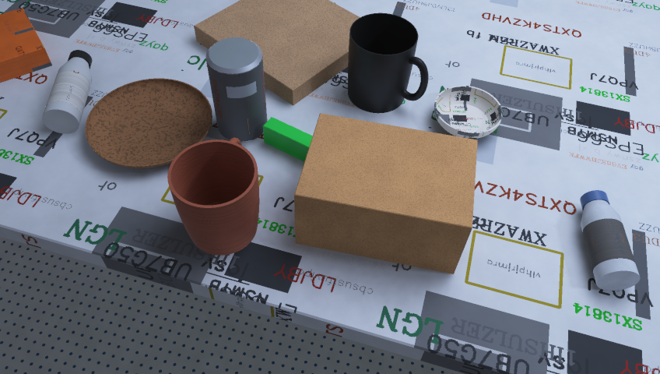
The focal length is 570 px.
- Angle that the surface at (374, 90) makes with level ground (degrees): 88
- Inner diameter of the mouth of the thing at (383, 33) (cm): 8.6
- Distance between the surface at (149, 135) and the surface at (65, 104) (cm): 10.8
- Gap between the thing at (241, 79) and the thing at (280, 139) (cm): 0.8
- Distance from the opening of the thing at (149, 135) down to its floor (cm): 1.8
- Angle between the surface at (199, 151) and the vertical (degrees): 0
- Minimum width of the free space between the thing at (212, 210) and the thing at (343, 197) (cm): 4.1
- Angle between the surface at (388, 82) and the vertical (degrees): 2
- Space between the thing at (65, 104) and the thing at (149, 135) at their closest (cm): 0.9
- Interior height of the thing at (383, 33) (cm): 9.8
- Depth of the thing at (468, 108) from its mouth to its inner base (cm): 2.2
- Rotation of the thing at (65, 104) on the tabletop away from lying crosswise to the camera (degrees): 86
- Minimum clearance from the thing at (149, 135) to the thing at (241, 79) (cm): 0.5
